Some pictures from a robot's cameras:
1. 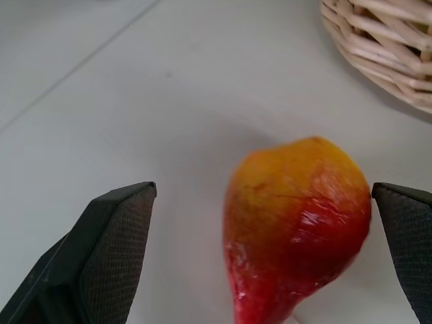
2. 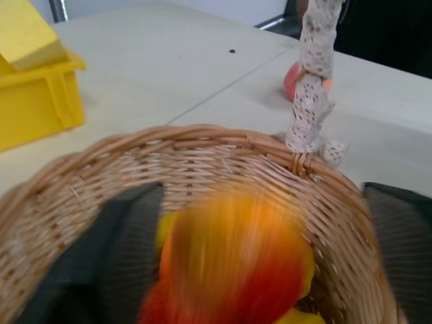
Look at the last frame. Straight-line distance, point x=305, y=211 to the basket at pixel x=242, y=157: 2 in.
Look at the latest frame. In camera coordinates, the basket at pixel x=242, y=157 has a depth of 9 in.
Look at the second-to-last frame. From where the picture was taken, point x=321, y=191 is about 3 in away.
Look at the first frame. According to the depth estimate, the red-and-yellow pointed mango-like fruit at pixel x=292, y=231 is 3 in from the camera.
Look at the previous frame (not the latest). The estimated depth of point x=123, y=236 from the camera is 3 in.
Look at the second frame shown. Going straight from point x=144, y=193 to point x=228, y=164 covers 6 in.
